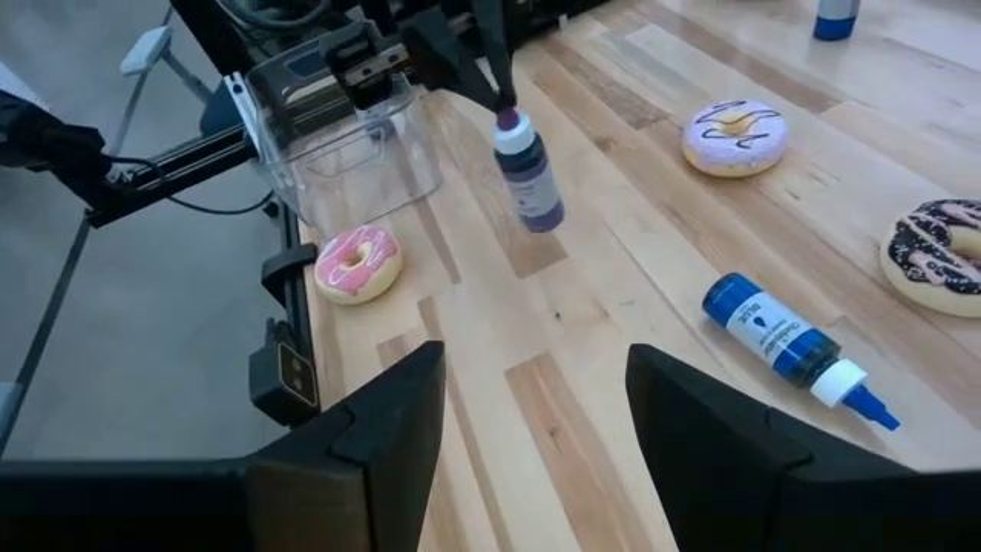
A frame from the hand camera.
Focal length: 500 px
Prompt: Which side edge of the image, left or right, would the donut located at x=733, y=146 reach if pushed sideways along the longest route out?
Response: left

Prompt: If the photo were rotated 90 degrees clockwise, which would be further right: the donut or the bottle located at x=799, y=351?
Response: the donut

